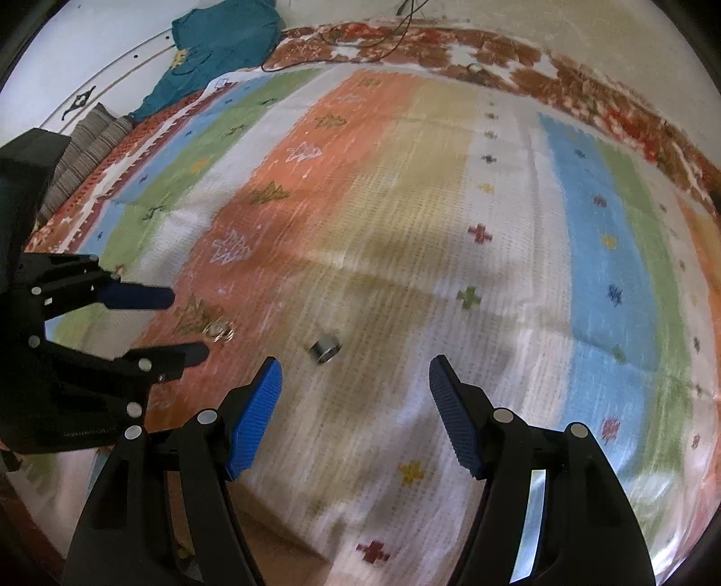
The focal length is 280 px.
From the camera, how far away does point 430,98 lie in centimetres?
31.6

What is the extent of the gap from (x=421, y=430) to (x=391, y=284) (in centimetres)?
9.6

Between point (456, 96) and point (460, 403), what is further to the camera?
point (456, 96)

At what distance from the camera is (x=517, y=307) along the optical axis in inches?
6.62

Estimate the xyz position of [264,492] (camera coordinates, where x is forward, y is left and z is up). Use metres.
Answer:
(0.132, 0.059, -0.123)

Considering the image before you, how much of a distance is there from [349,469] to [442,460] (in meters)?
0.054

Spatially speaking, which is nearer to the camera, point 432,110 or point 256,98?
point 432,110

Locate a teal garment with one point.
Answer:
[216,39]

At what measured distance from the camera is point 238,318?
0.187 m

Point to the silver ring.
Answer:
(323, 350)

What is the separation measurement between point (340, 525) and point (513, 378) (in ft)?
0.452

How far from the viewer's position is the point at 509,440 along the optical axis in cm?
6.3

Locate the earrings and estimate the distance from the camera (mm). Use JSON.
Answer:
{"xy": [220, 330], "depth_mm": 184}

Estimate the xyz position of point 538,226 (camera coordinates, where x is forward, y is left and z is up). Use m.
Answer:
(0.199, -0.154, 0.059)

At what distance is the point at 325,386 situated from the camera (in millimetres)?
161

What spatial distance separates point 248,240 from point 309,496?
0.198m

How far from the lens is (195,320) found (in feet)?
0.619

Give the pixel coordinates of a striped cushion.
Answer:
[84, 145]

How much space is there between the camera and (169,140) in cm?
35.7

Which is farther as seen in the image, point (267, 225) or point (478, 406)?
point (267, 225)

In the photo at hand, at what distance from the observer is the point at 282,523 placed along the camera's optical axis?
12.3 cm
